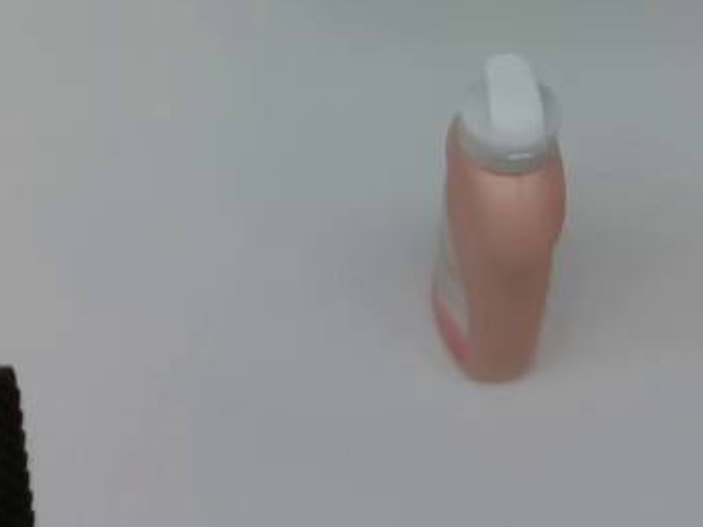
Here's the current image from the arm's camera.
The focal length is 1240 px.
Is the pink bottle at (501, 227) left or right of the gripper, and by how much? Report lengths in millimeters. 28 millimeters to the right, more or less.
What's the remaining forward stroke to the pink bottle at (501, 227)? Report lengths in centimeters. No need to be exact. Something like 20 centimeters.
